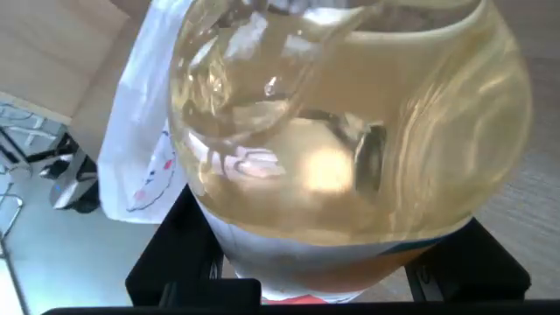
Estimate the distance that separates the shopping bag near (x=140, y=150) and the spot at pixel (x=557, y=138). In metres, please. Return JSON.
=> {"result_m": 0.475}
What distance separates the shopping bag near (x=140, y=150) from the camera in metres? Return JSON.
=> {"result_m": 0.431}
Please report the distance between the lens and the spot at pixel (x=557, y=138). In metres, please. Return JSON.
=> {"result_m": 0.218}
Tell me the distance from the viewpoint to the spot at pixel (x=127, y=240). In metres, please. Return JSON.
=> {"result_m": 1.567}
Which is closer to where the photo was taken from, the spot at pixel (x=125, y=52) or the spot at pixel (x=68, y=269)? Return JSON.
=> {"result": "spot at pixel (x=125, y=52)"}
